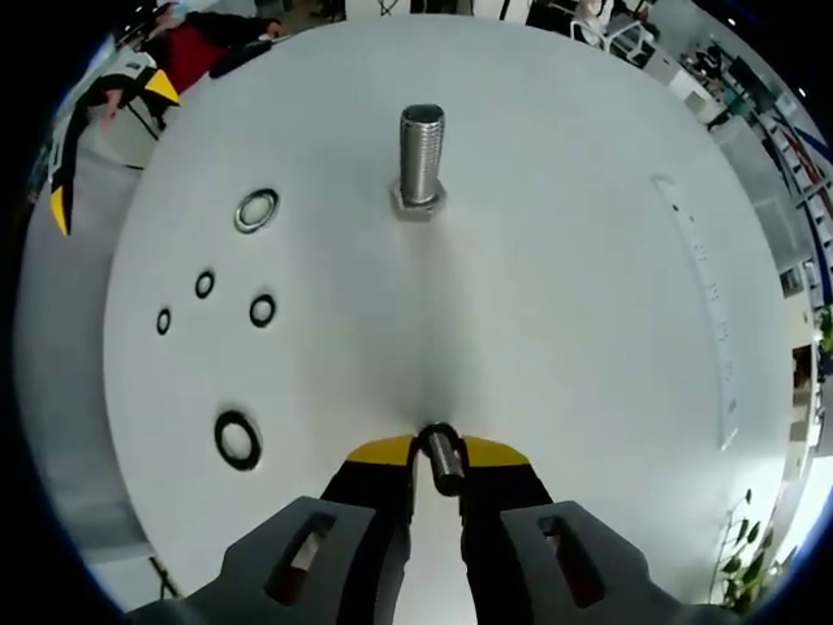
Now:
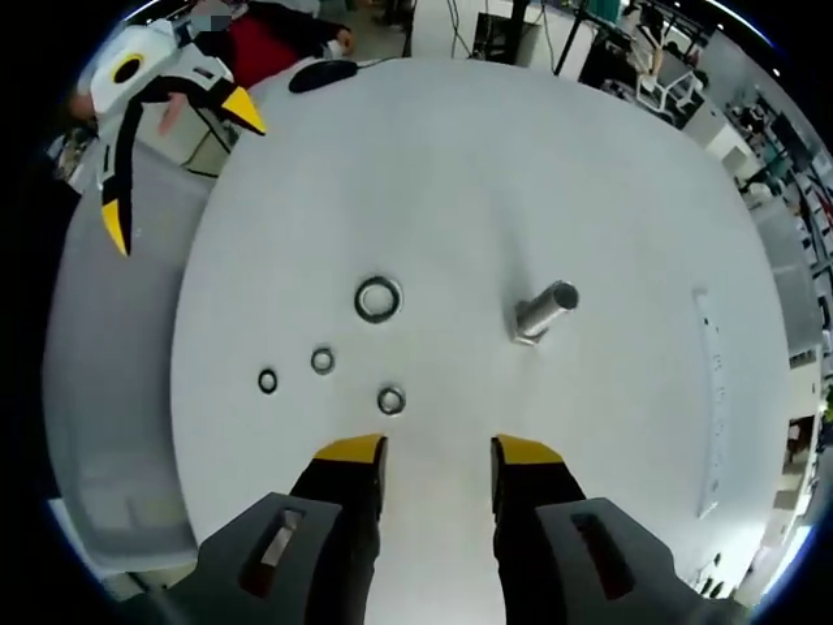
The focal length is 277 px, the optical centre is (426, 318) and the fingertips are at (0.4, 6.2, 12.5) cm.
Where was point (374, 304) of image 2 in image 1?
[253, 218]
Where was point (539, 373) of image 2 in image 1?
[446, 252]
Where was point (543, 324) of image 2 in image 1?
[426, 178]
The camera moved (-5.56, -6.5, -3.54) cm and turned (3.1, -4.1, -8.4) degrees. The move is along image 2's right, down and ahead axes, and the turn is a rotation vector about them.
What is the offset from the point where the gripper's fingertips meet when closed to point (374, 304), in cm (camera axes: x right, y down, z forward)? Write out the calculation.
Match in image 1: (253, 218)
Lens distortion: too large to triangulate
Depth ≈ 19.4 cm
Right of the camera = (x - centre x) · depth / focal length = (374 - 426) · 19.4 / 277 = -3.6 cm
Down from the camera = (y - centre y) · depth / focal length = (304 - 318) · 19.4 / 277 = -1.0 cm
Offset = (right, down, depth) - fingertips = (-3.6, -1.0, 19.4) - (0.4, 6.2, 12.5) = (-4.0, -7.2, 6.9) cm
Between the fingers? no
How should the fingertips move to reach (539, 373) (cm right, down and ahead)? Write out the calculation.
Match in image 1: (446, 252)
Lens distortion: small
Corrected for the turn = (446, 252) rotated by (-3.1, 4.1, 8.4) degrees = (474, 272)
Shift in y = 272 - 373 = -101 px
Pixels from centre = 272 - 318 = -46 px
Depth = (focal length · move down - pixels from centre · move ahead) / shift = (277 · (-6.5) - (-46) · (-3.54)) / (-101) = (-1800.5 - 162.84) / (-101) = -1963.34 / (-101) = 19.4 cm
Right of the camera ≈ 8.5 cm
Down from the camera ≈ 4.2 cm
Offset = (right, down, depth) - fingertips = (8.5, 4.2, 19.4) - (0.4, 6.2, 12.5) = (8.1, -2.0, 6.9) cm
Between the fingers? no
